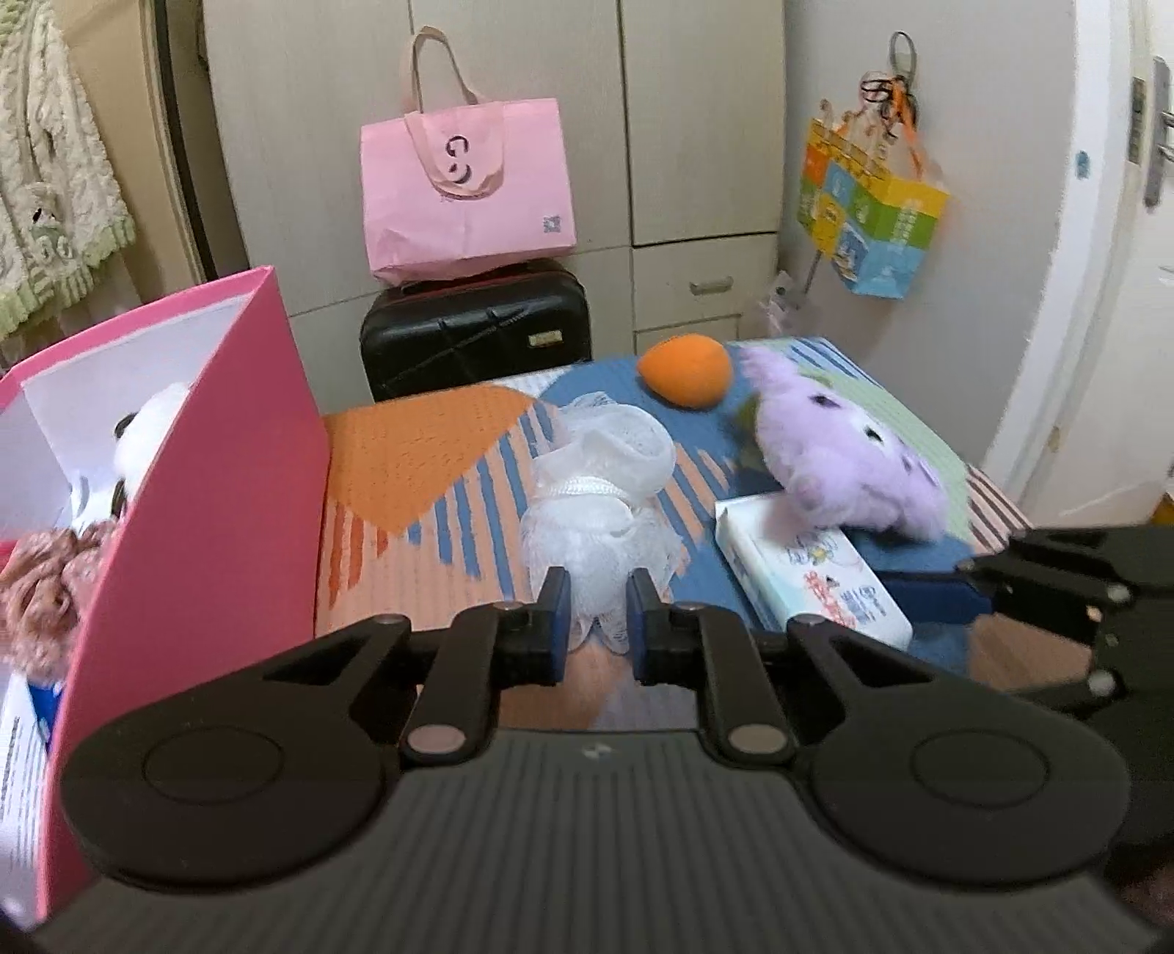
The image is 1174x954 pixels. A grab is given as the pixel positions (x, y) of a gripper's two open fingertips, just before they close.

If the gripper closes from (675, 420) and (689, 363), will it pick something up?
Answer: Yes

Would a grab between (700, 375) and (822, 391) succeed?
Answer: No

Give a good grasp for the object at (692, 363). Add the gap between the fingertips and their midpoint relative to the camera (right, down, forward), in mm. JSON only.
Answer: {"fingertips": [[624, 379], [741, 396]], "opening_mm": 68, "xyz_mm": [50, -37, 304]}

